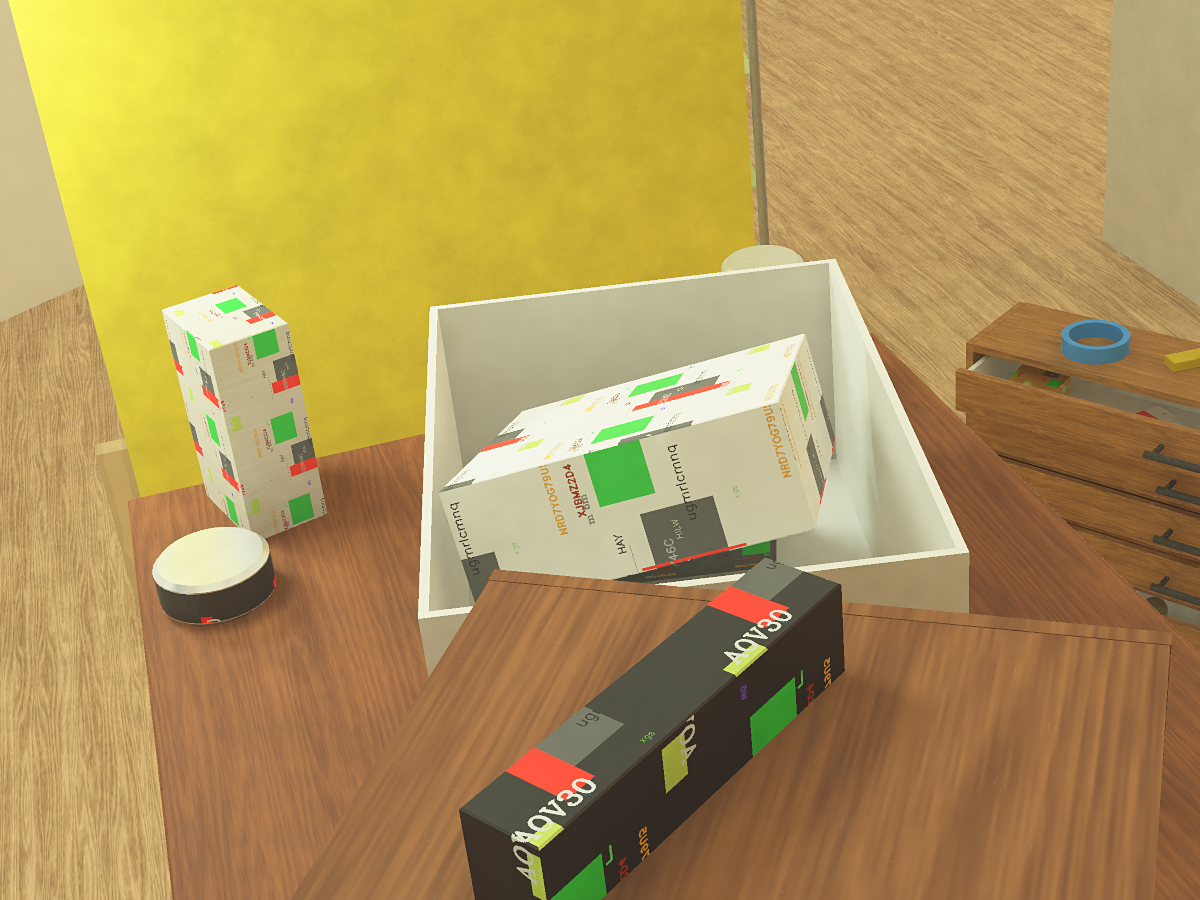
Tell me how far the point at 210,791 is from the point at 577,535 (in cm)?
29.8

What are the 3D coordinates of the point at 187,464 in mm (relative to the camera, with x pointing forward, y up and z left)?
(1818, -15, 420)

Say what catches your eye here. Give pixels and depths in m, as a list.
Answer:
- box (656,741): 0.646 m

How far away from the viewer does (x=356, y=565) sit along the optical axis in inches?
52.41

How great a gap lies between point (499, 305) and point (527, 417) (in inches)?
5.00

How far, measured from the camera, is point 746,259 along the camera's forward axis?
4.737 feet

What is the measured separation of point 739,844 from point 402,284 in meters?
1.202

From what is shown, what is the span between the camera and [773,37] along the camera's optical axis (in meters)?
5.358

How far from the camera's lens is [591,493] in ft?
3.354

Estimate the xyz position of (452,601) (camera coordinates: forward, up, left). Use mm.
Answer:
(1129, -96, 93)

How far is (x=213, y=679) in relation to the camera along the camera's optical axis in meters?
1.223

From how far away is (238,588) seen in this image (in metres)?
1.271

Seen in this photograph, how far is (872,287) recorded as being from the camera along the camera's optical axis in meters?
3.786

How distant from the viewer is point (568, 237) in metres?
1.822

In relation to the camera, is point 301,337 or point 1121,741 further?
point 301,337

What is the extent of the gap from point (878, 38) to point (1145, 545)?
118.00 inches

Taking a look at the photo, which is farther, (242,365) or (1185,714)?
(242,365)

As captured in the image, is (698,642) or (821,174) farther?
(821,174)
